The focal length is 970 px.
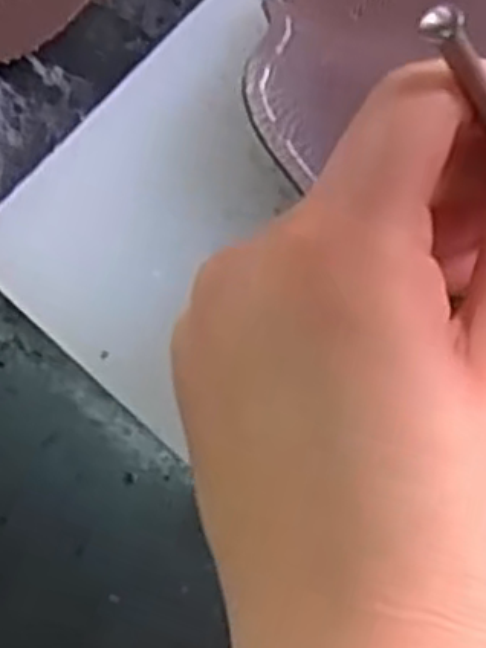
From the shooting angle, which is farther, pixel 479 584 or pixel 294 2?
pixel 294 2

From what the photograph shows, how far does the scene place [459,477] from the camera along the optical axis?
16.0cm

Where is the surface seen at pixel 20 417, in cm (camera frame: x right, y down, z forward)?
(-5.9, 2.5, 26.7)

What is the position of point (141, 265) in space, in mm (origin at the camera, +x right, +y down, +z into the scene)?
(-25, -15, 240)

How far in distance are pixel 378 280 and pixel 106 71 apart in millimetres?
155

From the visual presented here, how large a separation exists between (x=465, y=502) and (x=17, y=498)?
14.1 centimetres

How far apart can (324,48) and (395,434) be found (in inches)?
4.81

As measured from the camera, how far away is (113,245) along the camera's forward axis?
0.790ft

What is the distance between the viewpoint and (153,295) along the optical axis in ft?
0.782

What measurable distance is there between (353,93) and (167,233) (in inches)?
2.29

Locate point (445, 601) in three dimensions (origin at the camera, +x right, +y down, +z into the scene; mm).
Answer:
(32, 43, 159)

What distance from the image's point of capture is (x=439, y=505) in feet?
0.522

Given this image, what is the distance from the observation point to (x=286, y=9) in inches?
9.68

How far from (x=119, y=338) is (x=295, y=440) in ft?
0.272

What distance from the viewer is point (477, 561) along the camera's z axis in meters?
0.160

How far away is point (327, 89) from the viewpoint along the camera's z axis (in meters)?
0.238

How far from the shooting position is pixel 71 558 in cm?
26.1

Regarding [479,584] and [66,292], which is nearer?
[479,584]

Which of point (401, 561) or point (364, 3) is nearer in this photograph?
point (401, 561)

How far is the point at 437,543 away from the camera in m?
0.159

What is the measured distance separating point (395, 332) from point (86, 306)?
4.01 inches
